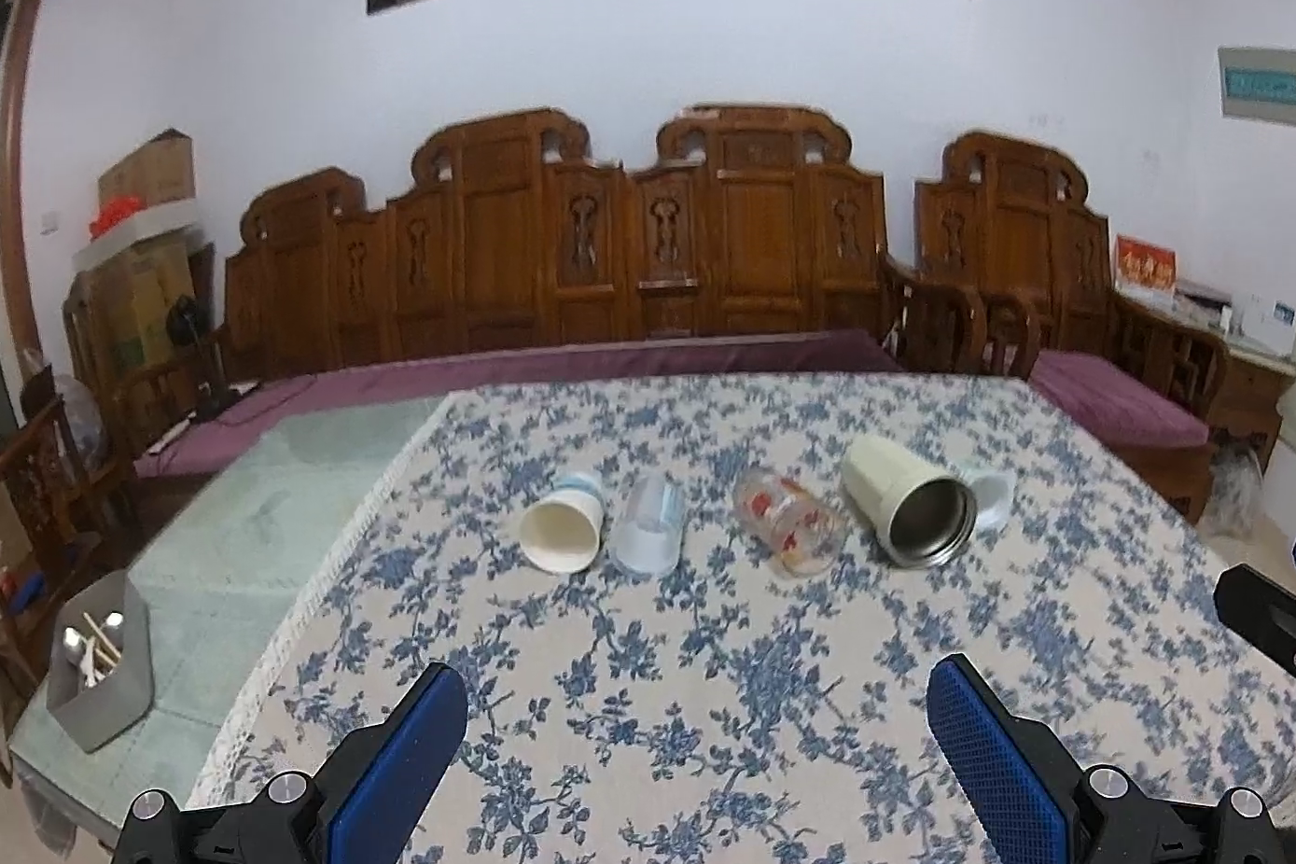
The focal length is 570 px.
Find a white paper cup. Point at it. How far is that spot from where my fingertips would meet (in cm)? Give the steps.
Where the fingertips would meet: pixel (698, 651), depth ≈ 13.1 cm
White paper cup: pixel (562, 527), depth ≈ 47.9 cm
Ahead = object depth - fingertip depth = 47.9 - 13.1 = 34.8 cm
Right of the fingertips ≈ -11.6 cm
Down from the fingertips ≈ -1.3 cm
Total distance = √(ahead² + right² + down²) = √(34.8² + (-11.6)² + (-1.3)²) = 36.7 cm
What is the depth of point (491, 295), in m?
1.439
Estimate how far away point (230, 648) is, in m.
0.389
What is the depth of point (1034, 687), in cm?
35.8
